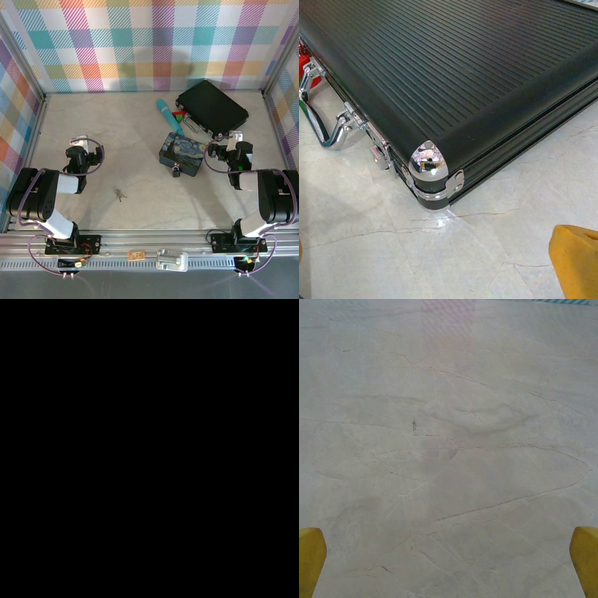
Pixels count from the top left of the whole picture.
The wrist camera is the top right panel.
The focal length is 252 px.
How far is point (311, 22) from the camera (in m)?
0.239
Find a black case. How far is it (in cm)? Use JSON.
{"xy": [461, 75], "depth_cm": 16.0}
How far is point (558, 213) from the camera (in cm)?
16.5
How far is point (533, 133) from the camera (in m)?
0.165
